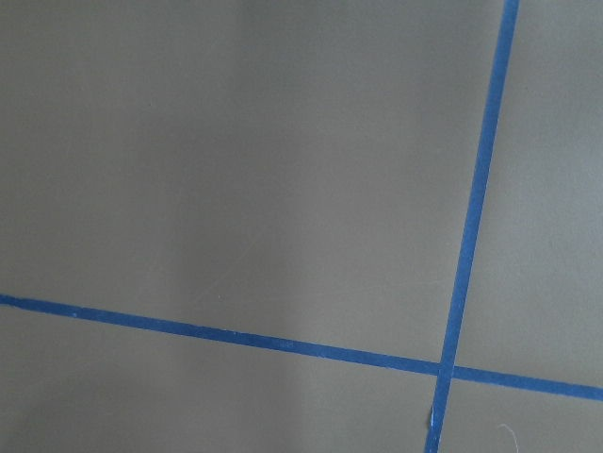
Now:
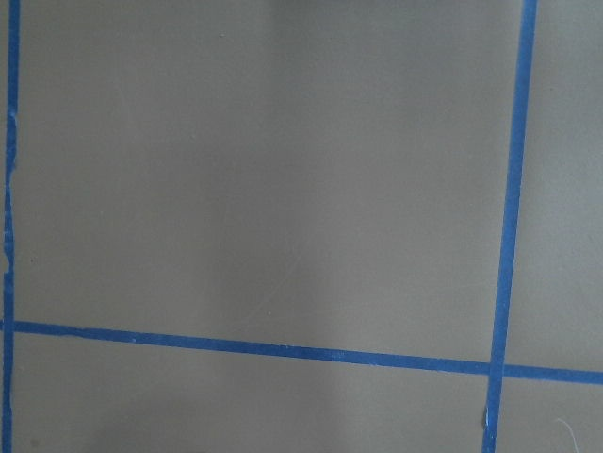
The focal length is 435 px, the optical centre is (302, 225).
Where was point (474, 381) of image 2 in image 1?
[422, 381]
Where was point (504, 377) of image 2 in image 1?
[453, 379]
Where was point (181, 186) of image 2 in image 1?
[135, 156]
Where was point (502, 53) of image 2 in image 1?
[480, 46]
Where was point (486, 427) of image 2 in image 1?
[431, 427]
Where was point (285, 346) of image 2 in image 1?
[233, 332]
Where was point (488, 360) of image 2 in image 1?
[438, 360]
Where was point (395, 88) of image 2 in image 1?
[367, 72]
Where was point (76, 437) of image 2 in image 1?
[7, 411]
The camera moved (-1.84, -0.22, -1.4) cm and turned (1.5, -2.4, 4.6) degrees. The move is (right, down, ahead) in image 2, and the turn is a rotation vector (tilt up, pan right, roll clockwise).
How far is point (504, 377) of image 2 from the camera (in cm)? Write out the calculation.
Same point in image 1: (453, 379)
Lens distortion: small
Corrected for the turn = (453, 379) rotated by (-1.5, 2.4, -4.6) degrees = (488, 381)
Disparity in x = 488 - 504 = -16 px
Pixels from centre = 488 - 302 = 186 px
Depth = (focal length * move right - pixels from centre * move ahead) / disparity = (435 * (-1.84) - 186 * (-1.4)) / (-16) = (-800.4 - (-260.4)) / (-16) = -540 / (-16) = 33.8 cm
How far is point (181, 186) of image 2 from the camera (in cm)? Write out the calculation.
Same point in image 1: (135, 156)
Lens distortion: small
Corrected for the turn = (135, 156) rotated by (-1.5, 2.4, -4.6) degrees = (152, 181)
Disparity in x = 152 - 181 = -29 px
Pixels from centre = 152 - 302 = -150 px
Depth = (focal length * move right - pixels from centre * move ahead) / disparity = (435 * (-1.84) - (-150) * (-1.4)) / (-29) = (-800.4 - 210) / (-29) = -1010.4 / (-29) = 34.8 cm
